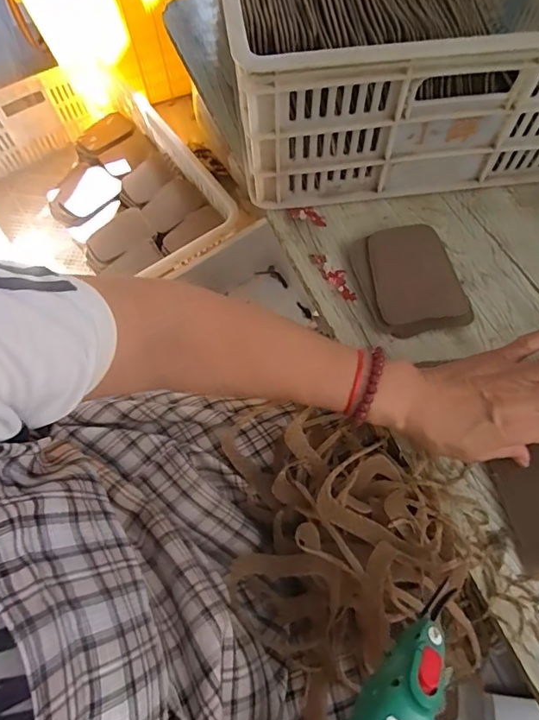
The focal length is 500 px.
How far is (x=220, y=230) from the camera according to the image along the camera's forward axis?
0.98 meters

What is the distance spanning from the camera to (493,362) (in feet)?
1.25

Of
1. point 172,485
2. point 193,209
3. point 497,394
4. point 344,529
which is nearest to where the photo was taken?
point 497,394

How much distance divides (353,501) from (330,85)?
35.0 cm

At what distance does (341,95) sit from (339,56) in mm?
43

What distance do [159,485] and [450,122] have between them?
445mm

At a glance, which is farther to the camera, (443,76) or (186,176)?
(186,176)

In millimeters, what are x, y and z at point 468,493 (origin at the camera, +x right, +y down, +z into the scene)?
(172, 113, 429)

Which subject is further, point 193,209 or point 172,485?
point 193,209

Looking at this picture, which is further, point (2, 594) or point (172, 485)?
point (172, 485)

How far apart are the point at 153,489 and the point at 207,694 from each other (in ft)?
0.56

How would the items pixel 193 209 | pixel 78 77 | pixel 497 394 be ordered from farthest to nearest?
pixel 78 77 > pixel 193 209 > pixel 497 394

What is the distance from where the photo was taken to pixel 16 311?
24.6cm

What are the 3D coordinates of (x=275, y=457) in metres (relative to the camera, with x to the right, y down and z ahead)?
(0.007, 0.086, 0.461)

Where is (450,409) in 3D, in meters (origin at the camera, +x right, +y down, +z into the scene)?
(0.136, 0.036, 0.369)

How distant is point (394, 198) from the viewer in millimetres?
551

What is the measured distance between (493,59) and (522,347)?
0.830 feet

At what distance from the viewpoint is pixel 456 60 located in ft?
1.31

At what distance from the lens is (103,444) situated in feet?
1.49

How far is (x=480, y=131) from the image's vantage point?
0.49 meters

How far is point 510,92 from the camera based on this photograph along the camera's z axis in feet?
1.44

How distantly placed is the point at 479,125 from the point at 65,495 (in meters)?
0.49

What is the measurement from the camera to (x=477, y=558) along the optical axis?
40.8 cm
